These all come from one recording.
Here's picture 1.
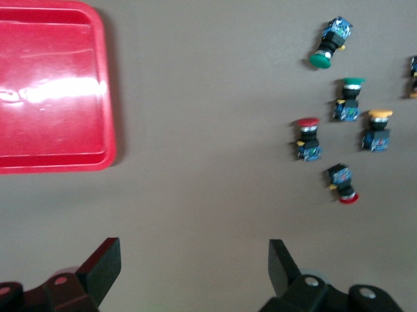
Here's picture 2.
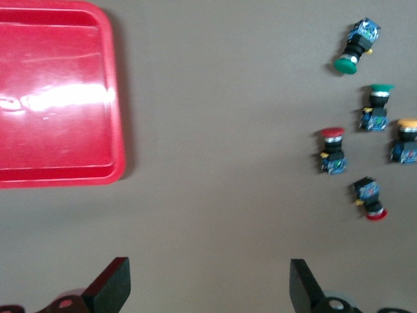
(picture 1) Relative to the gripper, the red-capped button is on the right.
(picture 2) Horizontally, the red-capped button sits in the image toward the right.
